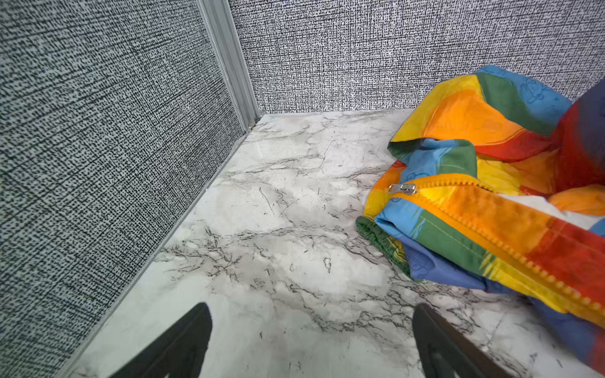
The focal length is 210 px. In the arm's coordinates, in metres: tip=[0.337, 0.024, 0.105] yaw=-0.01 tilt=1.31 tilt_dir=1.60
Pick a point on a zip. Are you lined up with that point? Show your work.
Zip: pixel (403, 189)
Where the gripper would land if lowered vertically: (325, 369)
Error right in the picture ≈ 0.082 m
Error up in the picture ≈ 0.106 m
Picture right, in the arm's axes = (cos(yaw), sin(yaw)) = (cos(-0.01), sin(-0.01)) = (1.000, -0.010)
Picture up, in the arm's axes = (-sin(yaw), cos(yaw)) = (0.010, 1.000)
Move = error right · picture right + error up · picture up = 0.082 · (1.000, -0.010) + 0.106 · (0.010, 1.000) = (0.083, 0.105) m
Goal = tip + move = (0.337, 0.024) + (0.083, 0.105) = (0.420, 0.129) m
Distance to move = √(0.083² + 0.105²) = 0.134 m
Lined up (within 0.02 m)? 0.134 ≥ 0.02, so no
